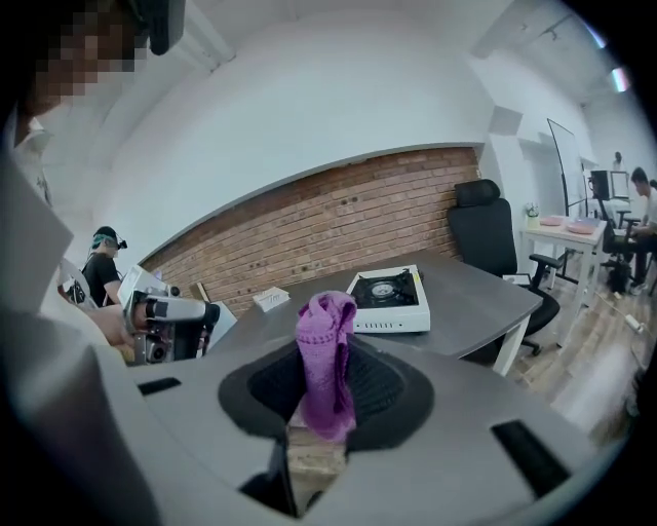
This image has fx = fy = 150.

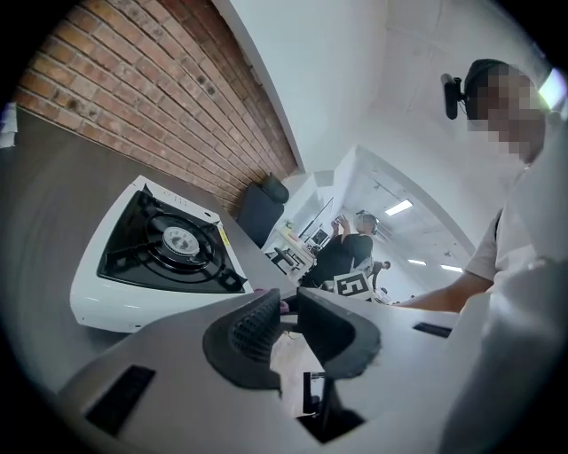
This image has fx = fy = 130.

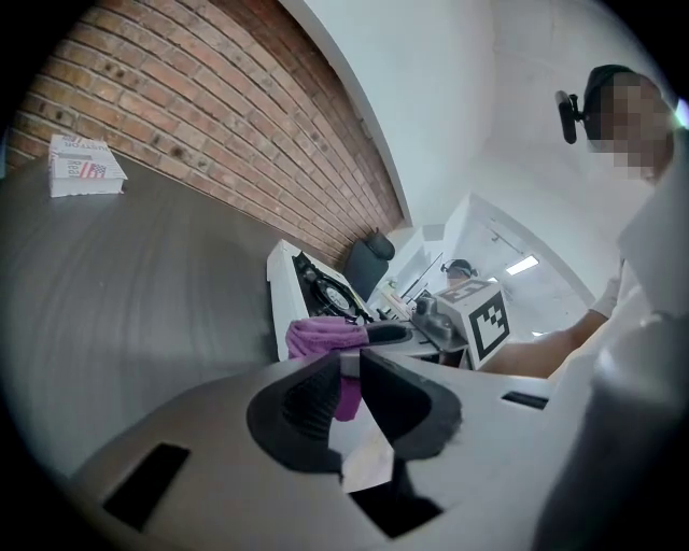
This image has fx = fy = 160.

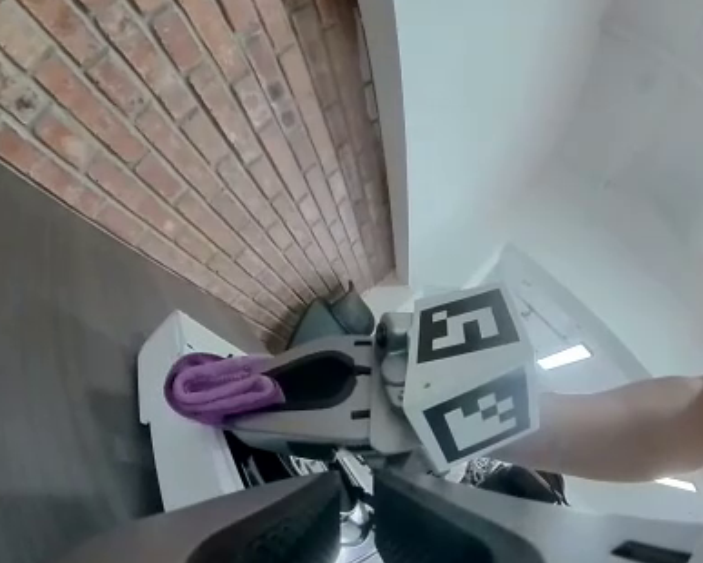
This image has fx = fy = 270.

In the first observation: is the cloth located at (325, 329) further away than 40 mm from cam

Yes.

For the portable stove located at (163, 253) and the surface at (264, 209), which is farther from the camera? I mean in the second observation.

Of the portable stove located at (163, 253) and the surface at (264, 209), the one farther from the camera is the surface at (264, 209).

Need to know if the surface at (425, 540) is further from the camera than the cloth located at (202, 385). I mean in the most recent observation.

No.

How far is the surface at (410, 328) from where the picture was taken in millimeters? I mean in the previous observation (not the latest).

The distance between the lens and the surface at (410, 328) is 180 mm.

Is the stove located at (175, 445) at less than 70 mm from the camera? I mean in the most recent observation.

No.

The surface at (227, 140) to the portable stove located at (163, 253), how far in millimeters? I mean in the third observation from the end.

The Euclidean distance from the surface at (227, 140) to the portable stove located at (163, 253) measures 757 mm.

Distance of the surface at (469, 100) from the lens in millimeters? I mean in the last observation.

Relative to the camera, the surface at (469, 100) sits at a depth of 782 mm.

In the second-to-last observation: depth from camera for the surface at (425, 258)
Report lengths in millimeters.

Seen from the camera, the surface at (425, 258) lies at a depth of 2367 mm.

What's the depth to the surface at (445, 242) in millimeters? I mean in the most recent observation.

The surface at (445, 242) lies at roughly 1475 mm from the camera.

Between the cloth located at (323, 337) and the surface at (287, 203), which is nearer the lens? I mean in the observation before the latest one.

Of the surface at (287, 203) and the cloth located at (323, 337), the camera is closer to the cloth located at (323, 337).

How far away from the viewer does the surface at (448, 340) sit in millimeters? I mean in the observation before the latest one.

Relative to the camera, the surface at (448, 340) sits at a depth of 131 mm.

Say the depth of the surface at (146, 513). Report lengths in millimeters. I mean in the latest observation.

Along the camera's viewing axis, the surface at (146, 513) is 129 mm out.

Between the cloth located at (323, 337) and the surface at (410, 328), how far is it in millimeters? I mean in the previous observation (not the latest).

From the surface at (410, 328) to the cloth located at (323, 337) it is 104 mm.

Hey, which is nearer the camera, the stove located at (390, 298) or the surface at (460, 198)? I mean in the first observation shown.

In the depth comparison of the stove located at (390, 298) and the surface at (460, 198), the closer one is the stove located at (390, 298).

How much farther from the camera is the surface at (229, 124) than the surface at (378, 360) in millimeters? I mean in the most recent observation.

Relative to the surface at (378, 360), the surface at (229, 124) is further back by 345 mm.

